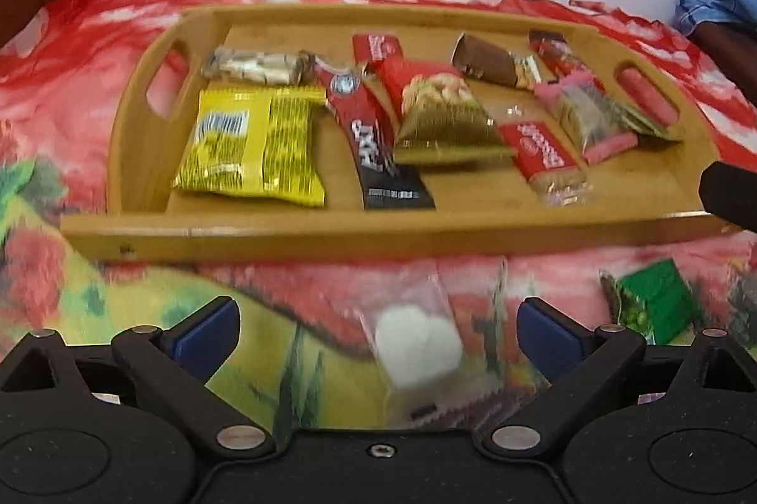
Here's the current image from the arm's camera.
A gripper closing on the white sweet needs an opening of about 0.032 metres.
Comparing the white sweet with the yellow packet, the nearer to the camera is the white sweet.
Taking depth into account, the yellow packet @ [250, 145] and the white sweet @ [421, 349] are 0.127 metres apart.
The camera sees the wooden tray @ [218, 230] at a depth of 0.179 metres.
